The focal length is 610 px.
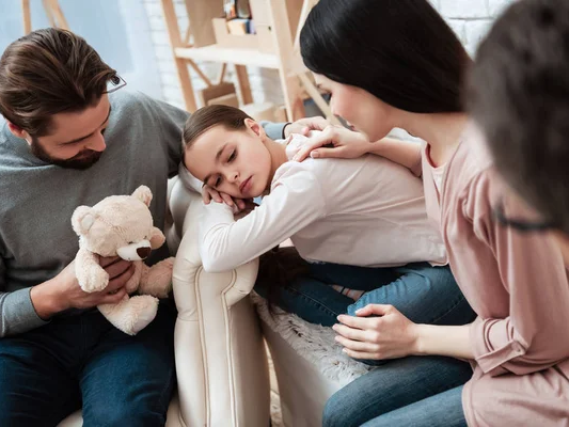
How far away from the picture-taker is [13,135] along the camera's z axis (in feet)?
4.28

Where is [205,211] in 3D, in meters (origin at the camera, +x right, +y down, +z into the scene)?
(-0.17, 0.00, 1.30)

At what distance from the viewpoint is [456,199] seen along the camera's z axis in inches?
32.3

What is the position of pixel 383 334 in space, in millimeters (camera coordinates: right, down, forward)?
(168, 205, 1030)

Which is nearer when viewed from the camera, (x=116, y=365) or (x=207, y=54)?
(x=116, y=365)

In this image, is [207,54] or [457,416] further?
[207,54]

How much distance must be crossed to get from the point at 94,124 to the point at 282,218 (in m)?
0.43

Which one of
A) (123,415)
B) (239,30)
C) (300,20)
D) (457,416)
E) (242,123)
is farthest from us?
(239,30)

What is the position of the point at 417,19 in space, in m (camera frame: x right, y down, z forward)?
(0.19, -0.28, 0.88)

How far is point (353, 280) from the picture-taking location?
1223mm

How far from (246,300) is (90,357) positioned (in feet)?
1.14

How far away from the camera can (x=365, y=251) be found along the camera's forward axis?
1180mm

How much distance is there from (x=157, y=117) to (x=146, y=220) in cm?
32

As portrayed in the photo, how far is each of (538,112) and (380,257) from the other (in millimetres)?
809

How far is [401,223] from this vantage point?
116 centimetres

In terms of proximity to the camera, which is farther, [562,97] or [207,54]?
[207,54]

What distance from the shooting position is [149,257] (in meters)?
1.42

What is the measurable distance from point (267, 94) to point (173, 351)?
1821 mm

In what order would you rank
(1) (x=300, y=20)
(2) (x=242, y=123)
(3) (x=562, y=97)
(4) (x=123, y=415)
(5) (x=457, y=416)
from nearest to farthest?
(3) (x=562, y=97) < (5) (x=457, y=416) < (4) (x=123, y=415) < (2) (x=242, y=123) < (1) (x=300, y=20)

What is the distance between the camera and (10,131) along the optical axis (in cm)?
131

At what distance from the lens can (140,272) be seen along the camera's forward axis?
1312 mm

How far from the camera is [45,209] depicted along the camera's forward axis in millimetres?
1299

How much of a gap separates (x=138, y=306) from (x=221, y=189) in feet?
0.97
